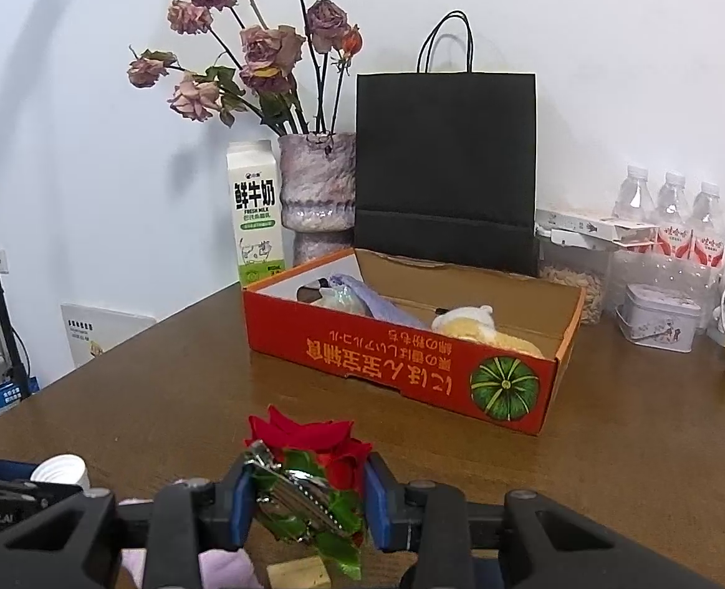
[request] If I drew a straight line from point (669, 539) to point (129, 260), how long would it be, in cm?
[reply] 111.8 cm
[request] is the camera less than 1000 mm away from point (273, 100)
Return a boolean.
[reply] true
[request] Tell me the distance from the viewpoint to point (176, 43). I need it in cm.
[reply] 79.4 cm
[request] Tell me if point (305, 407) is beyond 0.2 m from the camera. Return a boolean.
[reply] true
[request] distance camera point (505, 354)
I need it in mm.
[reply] 345 mm
